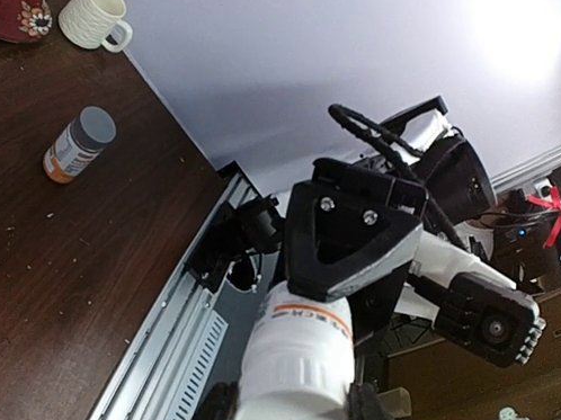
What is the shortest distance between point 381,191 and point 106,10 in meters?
0.63

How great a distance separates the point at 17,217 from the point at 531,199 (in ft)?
2.46

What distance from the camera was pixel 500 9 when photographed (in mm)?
541

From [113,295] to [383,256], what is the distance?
0.41m

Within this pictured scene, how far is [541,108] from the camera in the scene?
0.61 metres

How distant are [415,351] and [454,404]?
0.64 meters

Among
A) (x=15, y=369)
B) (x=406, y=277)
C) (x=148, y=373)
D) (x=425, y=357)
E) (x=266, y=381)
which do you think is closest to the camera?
(x=266, y=381)

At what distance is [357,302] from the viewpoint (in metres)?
0.19

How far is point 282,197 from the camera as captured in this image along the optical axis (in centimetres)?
80.8

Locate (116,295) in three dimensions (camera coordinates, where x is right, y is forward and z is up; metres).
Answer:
(-0.211, 0.451, -0.110)

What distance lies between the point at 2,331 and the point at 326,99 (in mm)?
640

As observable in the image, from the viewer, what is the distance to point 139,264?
505 millimetres

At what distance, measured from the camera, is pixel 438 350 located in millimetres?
2730

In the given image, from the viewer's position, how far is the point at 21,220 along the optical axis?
37.7 centimetres

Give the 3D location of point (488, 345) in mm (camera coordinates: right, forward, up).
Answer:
(102, 160, -67)

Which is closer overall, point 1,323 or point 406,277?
point 406,277

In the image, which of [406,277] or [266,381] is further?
[406,277]

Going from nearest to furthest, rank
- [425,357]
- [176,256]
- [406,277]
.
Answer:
[406,277] → [176,256] → [425,357]

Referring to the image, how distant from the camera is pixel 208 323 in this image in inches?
22.24

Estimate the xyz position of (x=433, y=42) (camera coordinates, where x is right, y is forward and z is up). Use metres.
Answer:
(0.277, 0.606, 0.305)

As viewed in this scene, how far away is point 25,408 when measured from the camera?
0.946 ft

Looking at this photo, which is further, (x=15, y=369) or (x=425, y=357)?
(x=425, y=357)

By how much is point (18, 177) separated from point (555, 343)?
301.2cm
